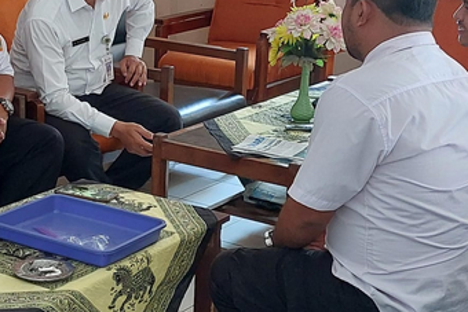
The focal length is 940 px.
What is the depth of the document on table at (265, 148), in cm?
302.5
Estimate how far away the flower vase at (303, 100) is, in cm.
339.1
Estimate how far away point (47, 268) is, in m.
2.100
